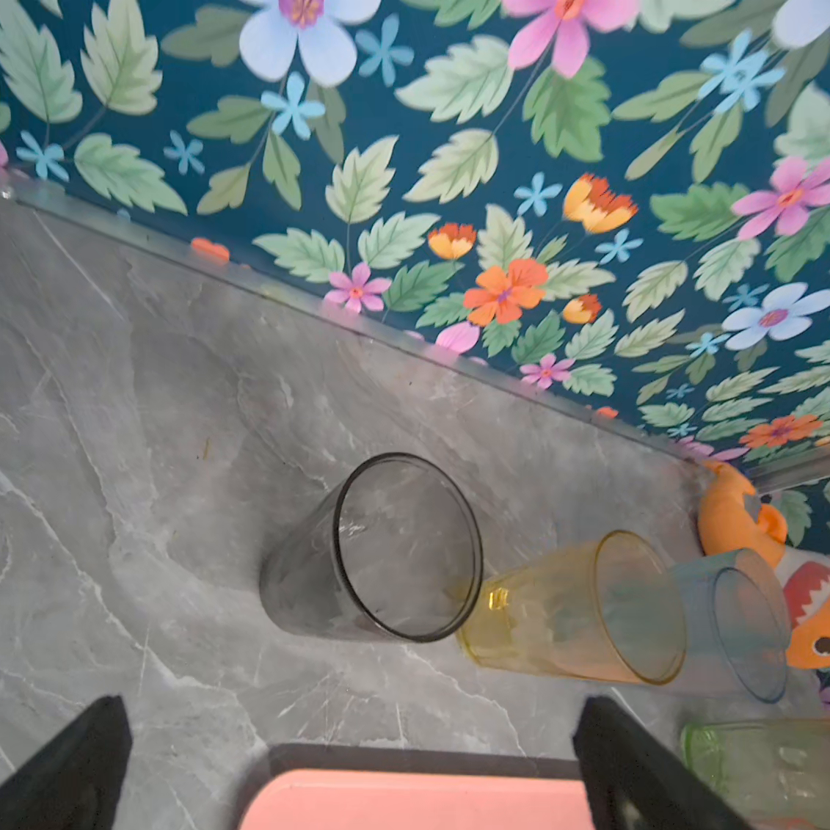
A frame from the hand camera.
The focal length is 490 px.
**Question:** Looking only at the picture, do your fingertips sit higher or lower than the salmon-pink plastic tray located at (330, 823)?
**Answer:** higher

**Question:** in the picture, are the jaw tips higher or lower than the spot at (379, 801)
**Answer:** higher

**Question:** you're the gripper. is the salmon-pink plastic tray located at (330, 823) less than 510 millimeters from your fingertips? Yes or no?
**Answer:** yes

